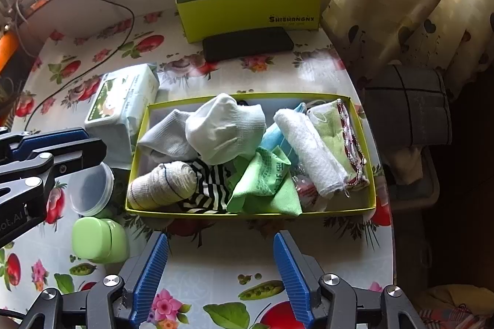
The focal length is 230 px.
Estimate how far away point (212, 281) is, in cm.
23.4
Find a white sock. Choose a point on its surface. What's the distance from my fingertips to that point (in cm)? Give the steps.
Where the fingertips would meet: pixel (220, 239), depth ≈ 12.9 cm
White sock: pixel (226, 133), depth ≈ 22.9 cm
Ahead = object depth - fingertip depth = 22.9 - 12.9 = 10.0 cm
Right of the fingertips ≈ 0.7 cm
Down from the fingertips ≈ -8.1 cm
Straight-line distance = sqrt(ahead^2 + right^2 + down^2) = sqrt(10.0^2 + 0.7^2 + (-8.1)^2) = 12.9 cm
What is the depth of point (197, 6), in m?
0.319
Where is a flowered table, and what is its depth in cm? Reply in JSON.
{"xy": [205, 280], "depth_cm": 23.5}
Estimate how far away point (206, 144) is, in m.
0.230
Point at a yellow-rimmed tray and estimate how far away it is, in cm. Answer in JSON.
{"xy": [362, 163], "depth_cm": 20.7}
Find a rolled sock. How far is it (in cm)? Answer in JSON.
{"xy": [163, 185], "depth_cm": 22.7}
